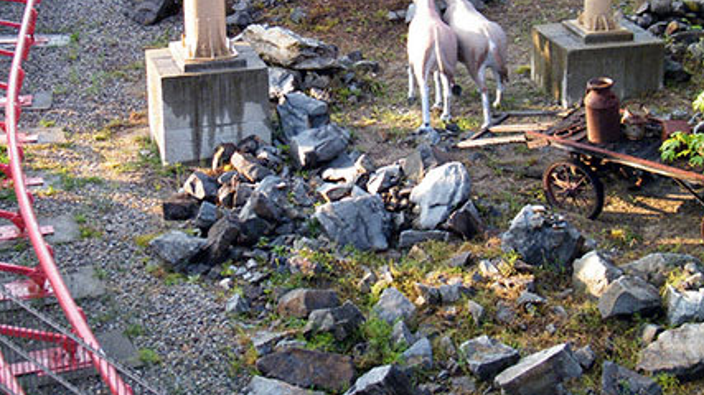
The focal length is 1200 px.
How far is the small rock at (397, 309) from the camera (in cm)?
743.8
